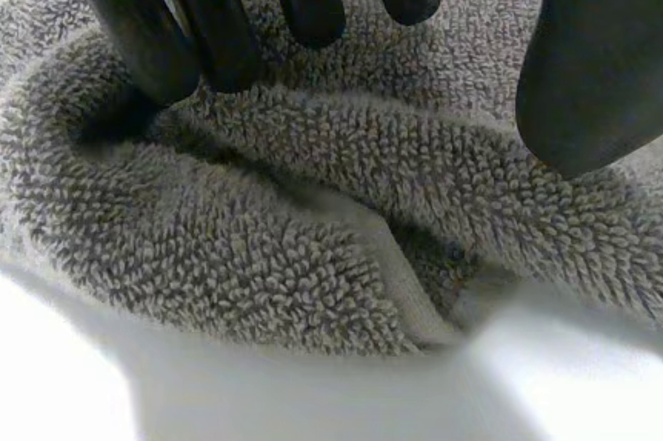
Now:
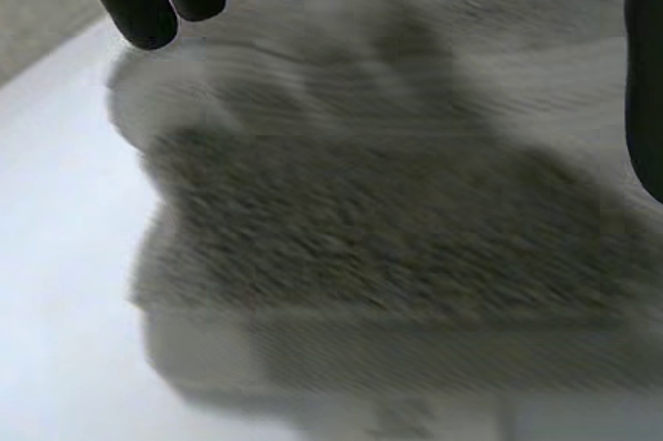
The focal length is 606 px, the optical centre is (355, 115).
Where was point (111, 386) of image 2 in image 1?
out of view
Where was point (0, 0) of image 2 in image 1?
out of view
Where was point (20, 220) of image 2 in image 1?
out of view
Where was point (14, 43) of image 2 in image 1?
out of view
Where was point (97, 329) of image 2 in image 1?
out of view
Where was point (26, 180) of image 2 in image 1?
out of view
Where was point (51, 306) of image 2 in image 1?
out of view
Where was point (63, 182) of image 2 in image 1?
out of view
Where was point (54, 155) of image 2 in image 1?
out of view
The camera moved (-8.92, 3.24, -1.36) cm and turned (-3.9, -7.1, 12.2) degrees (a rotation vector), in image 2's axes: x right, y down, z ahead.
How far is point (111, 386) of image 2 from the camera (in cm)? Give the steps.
Same point in image 1: out of view, so can't triangulate
Depth: about 20.4 cm
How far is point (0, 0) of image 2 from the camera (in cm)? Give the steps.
Same point in image 1: out of view, so can't triangulate
Depth: about 60.1 cm
